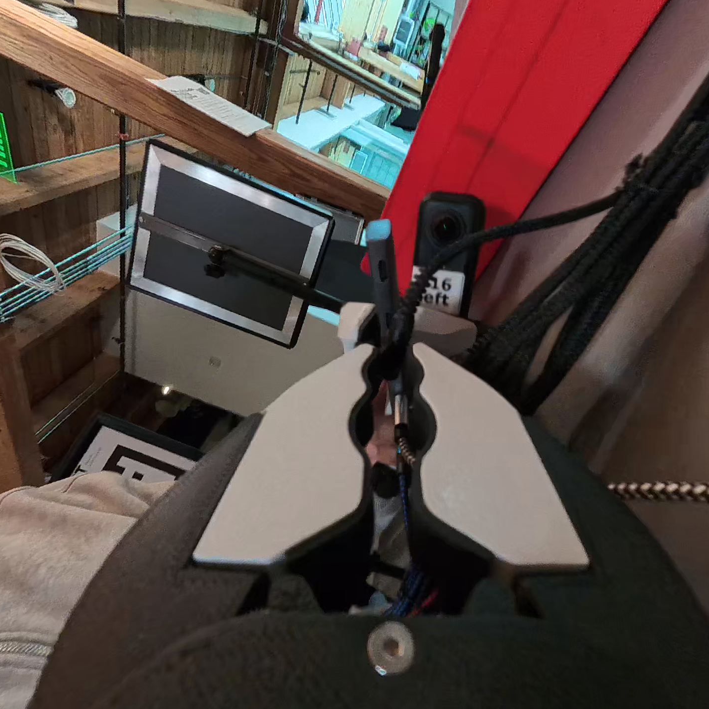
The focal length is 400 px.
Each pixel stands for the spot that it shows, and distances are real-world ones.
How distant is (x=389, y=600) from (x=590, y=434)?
33.7 centimetres

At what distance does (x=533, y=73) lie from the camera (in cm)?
24.7

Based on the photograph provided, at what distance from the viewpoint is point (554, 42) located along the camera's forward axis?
0.235 meters

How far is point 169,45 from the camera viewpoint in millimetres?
4319

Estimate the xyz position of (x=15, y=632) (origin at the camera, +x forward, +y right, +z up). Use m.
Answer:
(0.288, -0.226, -0.190)

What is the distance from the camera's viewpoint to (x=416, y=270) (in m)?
0.289

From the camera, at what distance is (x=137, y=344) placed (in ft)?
17.109

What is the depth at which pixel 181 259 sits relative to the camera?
74.5cm

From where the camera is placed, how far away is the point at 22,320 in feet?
12.499

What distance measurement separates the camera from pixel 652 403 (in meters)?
0.118

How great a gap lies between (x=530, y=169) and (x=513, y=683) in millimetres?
315

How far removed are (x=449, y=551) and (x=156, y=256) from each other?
2.614 ft

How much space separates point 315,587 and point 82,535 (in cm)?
37.4

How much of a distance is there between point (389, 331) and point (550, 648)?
10.5 cm

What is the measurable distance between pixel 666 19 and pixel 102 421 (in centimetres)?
102.4

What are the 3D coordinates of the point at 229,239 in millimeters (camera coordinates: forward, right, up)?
(722, -206, 193)

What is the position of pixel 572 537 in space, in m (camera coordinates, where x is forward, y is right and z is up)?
(0.064, 0.038, -0.032)

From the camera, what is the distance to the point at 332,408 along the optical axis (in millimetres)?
98
